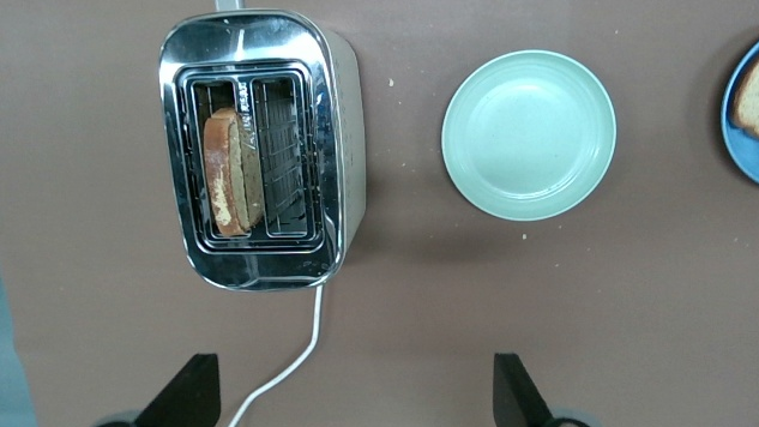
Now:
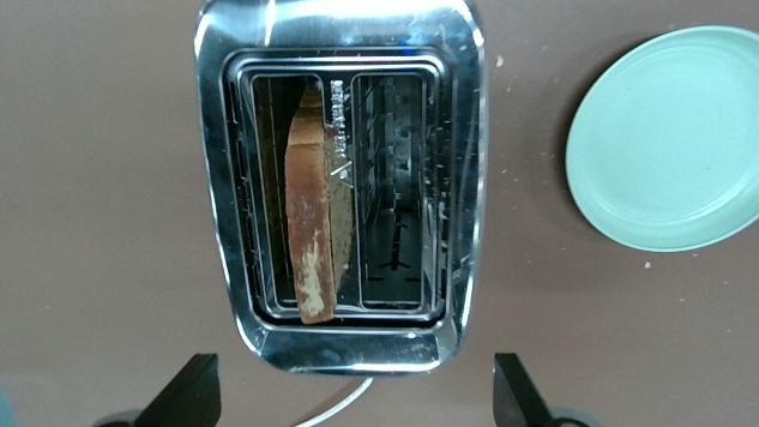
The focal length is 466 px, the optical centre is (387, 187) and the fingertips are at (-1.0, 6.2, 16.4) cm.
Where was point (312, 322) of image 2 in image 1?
[226, 231]
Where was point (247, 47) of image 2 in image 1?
[189, 64]
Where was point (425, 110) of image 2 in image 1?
[295, 99]
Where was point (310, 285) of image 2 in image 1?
[220, 201]
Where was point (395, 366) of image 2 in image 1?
[293, 278]
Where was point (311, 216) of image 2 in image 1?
[218, 156]
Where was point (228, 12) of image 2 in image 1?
[177, 44]
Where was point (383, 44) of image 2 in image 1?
[267, 59]
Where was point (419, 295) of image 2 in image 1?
[305, 226]
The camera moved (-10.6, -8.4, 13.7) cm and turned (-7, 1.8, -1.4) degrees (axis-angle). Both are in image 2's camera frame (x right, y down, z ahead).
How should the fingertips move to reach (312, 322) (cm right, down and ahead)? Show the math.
Match in image 1: (226, 231)
Lens distortion: small
Without the rotation = (226, 231) rotated by (7, -1.8, 1.4) degrees = (210, 170)
Disparity in y = 170 − 322 = -152 px
Pixels from centre = 170 − 187 = -17 px
Depth = (focal length × move down − pixels from centre × move ahead) / disparity = (466 × (-8.4) − (-17) × 13.7) / (-152) = (-3914.4 − (-232.9)) / (-152) = -3681.5 / (-152) = 24.2 cm
Right of the camera = (x − centre x) × depth / focal length = (312 − 387) × 24.2 / 466 = -3.9 cm
Down from the camera = (y − centre y) × depth / focal length = (322 − 187) × 24.2 / 466 = 7.0 cm
Offset = (right, down, depth) − fingertips = (-3.9, 7.0, 24.2) − (-1.0, 6.2, 16.4) = (-2.9, 0.8, 7.8) cm
Between the fingers? no
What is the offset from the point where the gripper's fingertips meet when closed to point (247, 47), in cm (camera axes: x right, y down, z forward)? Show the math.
Match in image 1: (189, 64)
Lens distortion: small
Without the rotation = (189, 64) rotated by (7, -1.8, 1.4) degrees = (167, -7)
Disparity in x = 167 − 247 = -80 px
Pixels from centre = 167 − 387 = -220 px
Depth = (focal length × move right − pixels from centre × move ahead) / disparity = (466 × (-10.6) − (-220) × 13.7) / (-80) = (-4939.6 − (-3014)) / (-80) = -1925.6 / (-80) = 24.1 cm
Right of the camera = (x − centre x) × depth / focal length = (247 − 387) × 24.1 / 466 = -7.2 cm
Down from the camera = (y − centre y) × depth / focal length = (47 − 187) × 24.1 / 466 = -7.2 cm
Offset = (right, down, depth) − fingertips = (-7.2, -7.2, 24.1) − (-1.0, 6.2, 16.4) = (-6.2, -13.4, 7.7) cm
Between the fingers? no
